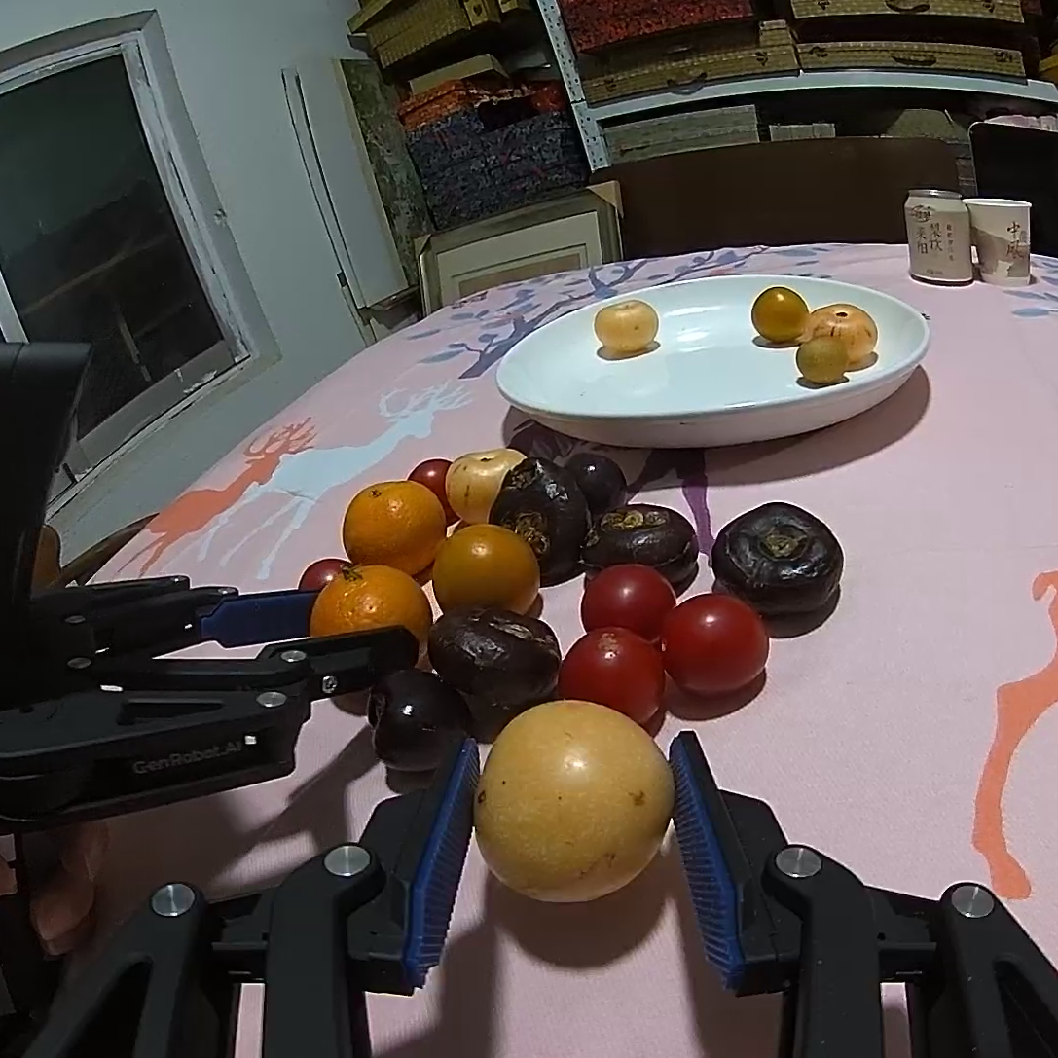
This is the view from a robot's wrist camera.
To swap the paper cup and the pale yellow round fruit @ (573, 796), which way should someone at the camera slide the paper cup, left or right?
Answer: Left.
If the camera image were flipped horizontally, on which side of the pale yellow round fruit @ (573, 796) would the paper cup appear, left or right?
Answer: Left.
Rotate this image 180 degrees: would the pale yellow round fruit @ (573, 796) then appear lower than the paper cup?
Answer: No.
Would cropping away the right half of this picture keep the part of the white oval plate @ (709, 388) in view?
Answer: No.
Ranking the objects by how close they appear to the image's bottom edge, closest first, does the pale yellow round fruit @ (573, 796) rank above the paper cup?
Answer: Yes.
